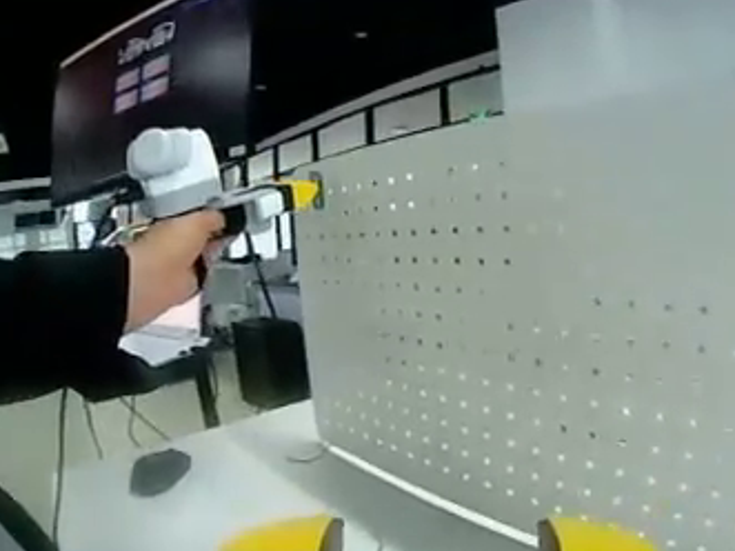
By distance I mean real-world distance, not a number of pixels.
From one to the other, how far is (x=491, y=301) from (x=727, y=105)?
9.19 inches

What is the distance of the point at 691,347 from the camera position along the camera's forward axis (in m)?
0.244

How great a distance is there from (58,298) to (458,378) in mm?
336

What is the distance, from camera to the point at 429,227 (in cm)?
41.3

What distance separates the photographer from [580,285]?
1.000 feet

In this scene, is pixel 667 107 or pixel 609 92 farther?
pixel 609 92

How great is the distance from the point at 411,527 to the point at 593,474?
0.194 m

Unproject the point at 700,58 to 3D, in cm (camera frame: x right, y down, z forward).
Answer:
(183.4, -128.7, 197.2)

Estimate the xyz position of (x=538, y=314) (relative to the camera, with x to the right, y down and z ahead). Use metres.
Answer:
(0.128, 0.029, 0.335)

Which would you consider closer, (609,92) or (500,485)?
(500,485)

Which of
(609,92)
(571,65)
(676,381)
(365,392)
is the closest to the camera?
(676,381)

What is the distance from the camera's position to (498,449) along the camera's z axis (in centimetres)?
38.0

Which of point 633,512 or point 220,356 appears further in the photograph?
point 220,356

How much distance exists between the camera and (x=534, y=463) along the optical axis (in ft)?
1.149

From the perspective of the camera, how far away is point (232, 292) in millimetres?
4688

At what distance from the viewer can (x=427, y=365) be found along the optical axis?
43.8cm

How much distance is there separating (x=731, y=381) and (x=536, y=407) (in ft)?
0.518

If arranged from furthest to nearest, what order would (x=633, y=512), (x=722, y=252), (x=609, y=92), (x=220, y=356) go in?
1. (x=220, y=356)
2. (x=609, y=92)
3. (x=633, y=512)
4. (x=722, y=252)

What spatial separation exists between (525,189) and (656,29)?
2795 millimetres

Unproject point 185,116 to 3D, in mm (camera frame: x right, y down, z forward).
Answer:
(-314, -268, 724)

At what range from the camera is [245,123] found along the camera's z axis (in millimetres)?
679

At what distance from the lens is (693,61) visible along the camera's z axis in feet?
6.586

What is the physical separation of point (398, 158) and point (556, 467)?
31.0 centimetres
